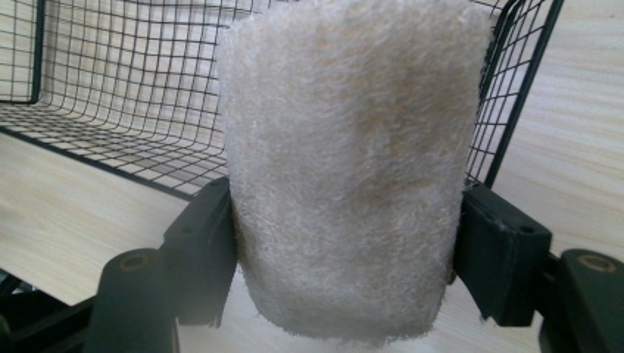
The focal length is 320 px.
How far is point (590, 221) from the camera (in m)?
0.19
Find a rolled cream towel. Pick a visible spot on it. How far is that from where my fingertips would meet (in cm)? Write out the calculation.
Where the fingertips would meet: pixel (336, 194), depth ≈ 11.2 cm
Rolled cream towel: pixel (346, 169), depth ≈ 6.3 cm
Forward = object depth − fingertip depth = 6.3 − 11.2 = -4.9 cm
Right of the fingertips ≈ -0.2 cm
Down from the fingertips ≈ -0.8 cm
Distance = √(forward² + right² + down²) = √((-4.9)² + (-0.2)² + (-0.8)²) = 5.0 cm
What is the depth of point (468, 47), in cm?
5.6
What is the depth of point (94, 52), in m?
0.28
